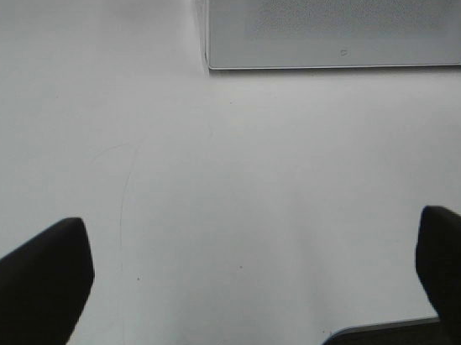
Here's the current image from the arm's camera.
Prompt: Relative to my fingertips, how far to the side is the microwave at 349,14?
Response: 0.118 m to the right

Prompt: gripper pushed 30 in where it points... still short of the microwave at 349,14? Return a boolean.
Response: False

